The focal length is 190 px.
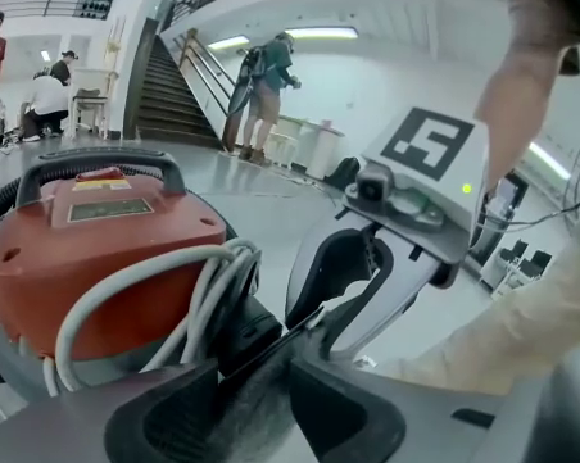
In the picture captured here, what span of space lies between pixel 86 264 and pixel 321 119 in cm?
362.0

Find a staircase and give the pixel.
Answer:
(162, 91)

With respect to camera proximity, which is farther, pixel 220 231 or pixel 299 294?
pixel 299 294

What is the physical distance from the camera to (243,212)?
638mm

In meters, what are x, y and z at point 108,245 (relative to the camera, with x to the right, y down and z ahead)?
(-0.087, 0.003, 0.069)

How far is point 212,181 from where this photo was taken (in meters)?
0.846

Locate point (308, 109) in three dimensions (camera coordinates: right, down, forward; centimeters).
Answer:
(37.0, -206.9, 317.8)

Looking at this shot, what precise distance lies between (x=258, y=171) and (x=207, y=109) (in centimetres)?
211.3

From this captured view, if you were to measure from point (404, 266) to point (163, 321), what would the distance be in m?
0.152

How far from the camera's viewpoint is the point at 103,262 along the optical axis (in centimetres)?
6.2

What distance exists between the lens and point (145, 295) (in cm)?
7.7

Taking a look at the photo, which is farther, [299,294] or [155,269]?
[299,294]

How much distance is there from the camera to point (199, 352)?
0.082 m

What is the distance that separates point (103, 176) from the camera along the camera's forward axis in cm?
16.1

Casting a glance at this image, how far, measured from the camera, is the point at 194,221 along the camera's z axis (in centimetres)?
11.8

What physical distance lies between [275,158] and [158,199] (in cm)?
283.9

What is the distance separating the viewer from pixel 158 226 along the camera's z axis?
9.9cm

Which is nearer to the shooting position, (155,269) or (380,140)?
(155,269)
